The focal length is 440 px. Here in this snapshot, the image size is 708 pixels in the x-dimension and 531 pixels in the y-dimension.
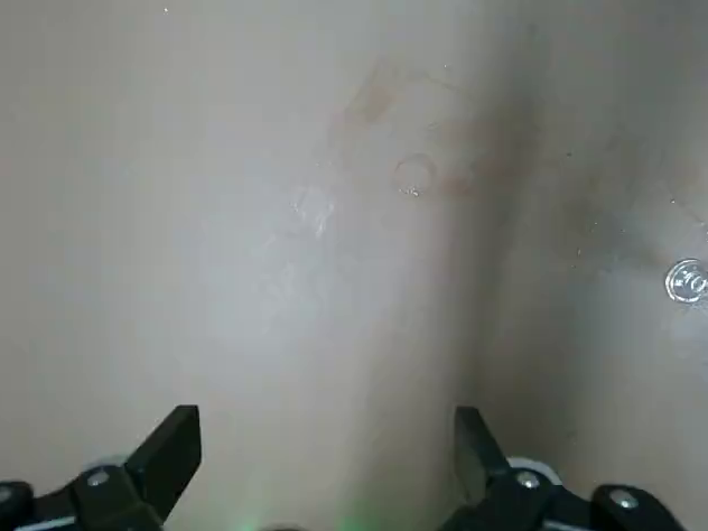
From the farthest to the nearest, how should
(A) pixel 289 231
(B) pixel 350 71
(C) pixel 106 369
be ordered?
(C) pixel 106 369, (A) pixel 289 231, (B) pixel 350 71

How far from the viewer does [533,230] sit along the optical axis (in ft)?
1.887

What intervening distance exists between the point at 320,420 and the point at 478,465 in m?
0.577

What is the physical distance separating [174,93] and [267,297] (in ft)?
0.974

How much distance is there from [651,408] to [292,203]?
23.07 inches

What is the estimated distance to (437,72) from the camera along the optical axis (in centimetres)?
54.4

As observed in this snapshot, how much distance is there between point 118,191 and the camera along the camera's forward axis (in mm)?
599

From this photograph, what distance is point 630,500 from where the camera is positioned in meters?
0.087

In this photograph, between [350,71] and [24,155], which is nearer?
[350,71]

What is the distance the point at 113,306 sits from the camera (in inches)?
24.95

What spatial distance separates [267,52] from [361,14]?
4.97 inches

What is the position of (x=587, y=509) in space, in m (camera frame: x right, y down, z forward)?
(0.051, 0.054, 0.094)

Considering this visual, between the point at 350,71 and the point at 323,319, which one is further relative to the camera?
the point at 323,319

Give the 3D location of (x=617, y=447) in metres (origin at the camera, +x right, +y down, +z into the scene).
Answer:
(0.388, 0.268, 0.630)

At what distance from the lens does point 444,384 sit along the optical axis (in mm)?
627

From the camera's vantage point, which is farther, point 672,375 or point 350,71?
point 672,375

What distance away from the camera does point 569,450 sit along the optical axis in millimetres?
636

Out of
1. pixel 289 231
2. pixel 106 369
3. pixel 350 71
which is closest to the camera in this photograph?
pixel 350 71

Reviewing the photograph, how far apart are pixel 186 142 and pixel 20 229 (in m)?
0.280

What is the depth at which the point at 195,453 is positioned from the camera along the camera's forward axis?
0.147m

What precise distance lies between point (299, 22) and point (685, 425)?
2.509 ft

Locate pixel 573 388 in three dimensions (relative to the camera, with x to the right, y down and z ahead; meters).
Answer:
(0.313, 0.176, 0.616)

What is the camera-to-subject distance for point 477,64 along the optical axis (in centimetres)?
53.9
